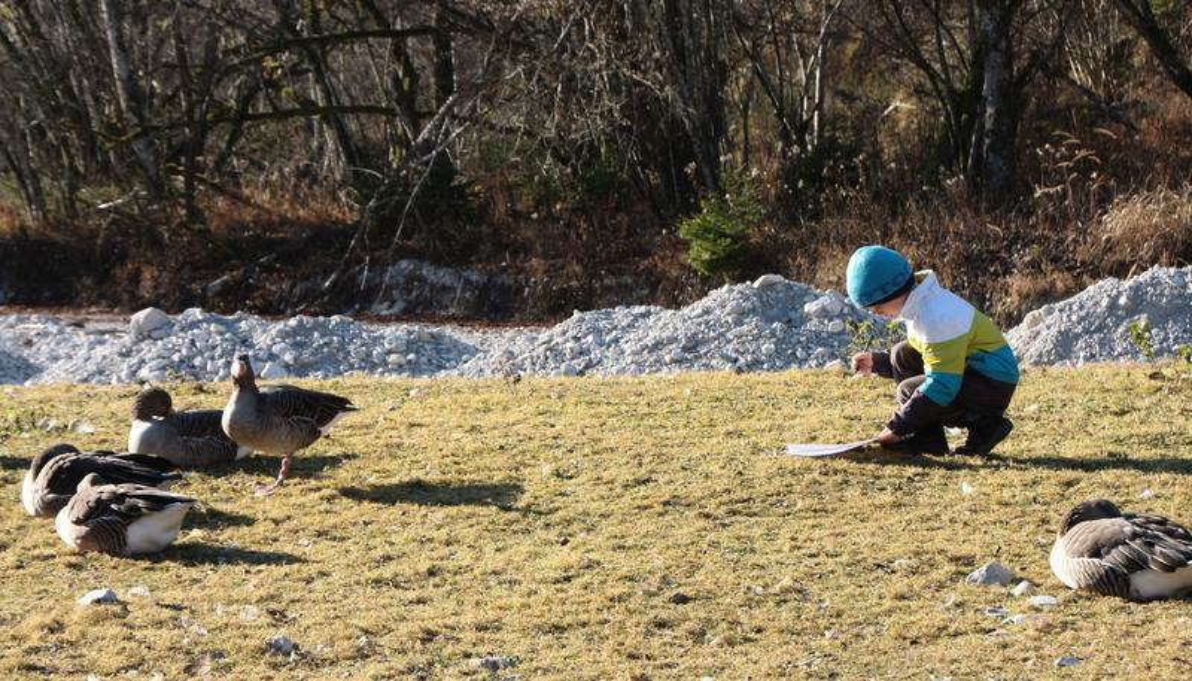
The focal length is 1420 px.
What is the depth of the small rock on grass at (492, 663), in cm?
632.4
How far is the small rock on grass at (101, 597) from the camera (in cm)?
727.7
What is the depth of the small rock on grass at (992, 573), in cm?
709.4
